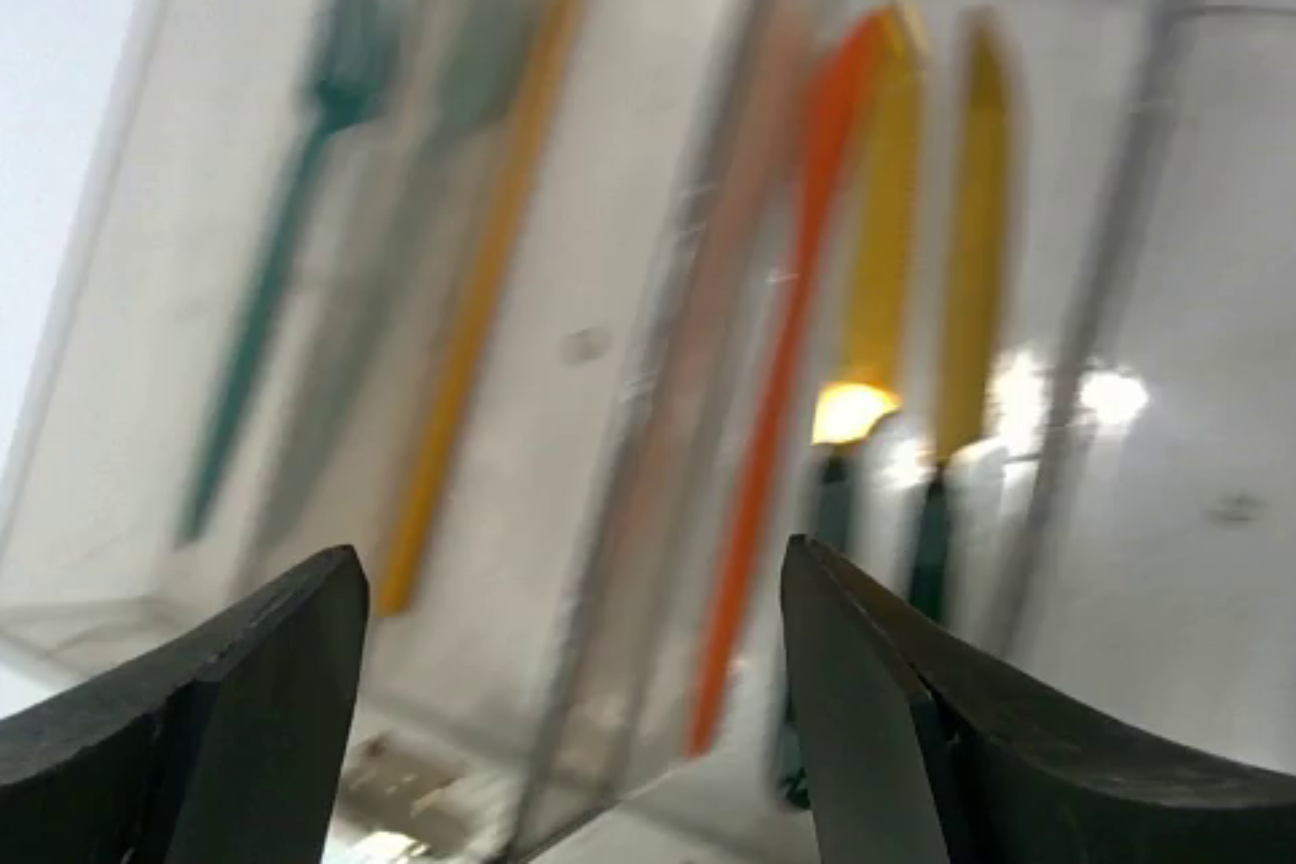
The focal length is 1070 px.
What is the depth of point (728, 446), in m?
0.26
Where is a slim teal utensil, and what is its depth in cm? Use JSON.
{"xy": [492, 36], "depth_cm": 28.4}
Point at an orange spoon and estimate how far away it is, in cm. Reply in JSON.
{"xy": [838, 100], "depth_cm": 25.7}
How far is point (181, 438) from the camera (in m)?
0.32
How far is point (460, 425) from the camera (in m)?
0.29
